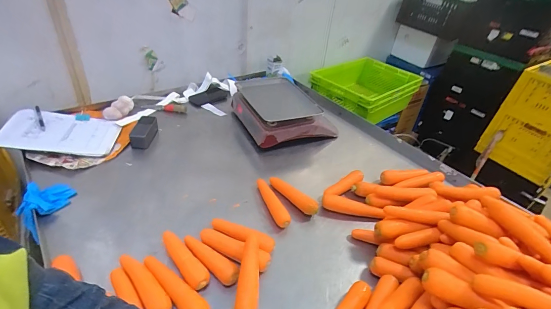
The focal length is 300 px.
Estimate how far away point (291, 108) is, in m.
1.130
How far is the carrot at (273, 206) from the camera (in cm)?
81.8
